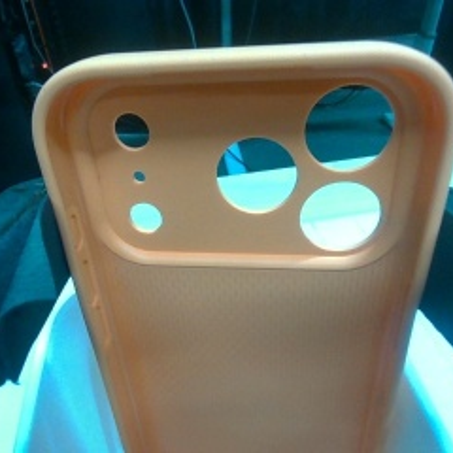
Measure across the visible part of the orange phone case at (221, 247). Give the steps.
Real size ≈ 7.6 cm
Edge pixels: (65, 247), (433, 247)
Size in the image = 433 - 65 = 368 px
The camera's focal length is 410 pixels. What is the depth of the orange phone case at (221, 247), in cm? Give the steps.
Depth = focal length · real size / size in the image = 410 · 7.6 / 368 = 8.5 cm
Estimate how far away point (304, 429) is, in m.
0.11
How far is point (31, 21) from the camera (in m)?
1.50
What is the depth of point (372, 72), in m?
0.07
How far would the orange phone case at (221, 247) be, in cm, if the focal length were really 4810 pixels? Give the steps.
Depth = focal length · real size / size in the image = 4810 · 7.6 / 368 = 99.3 cm
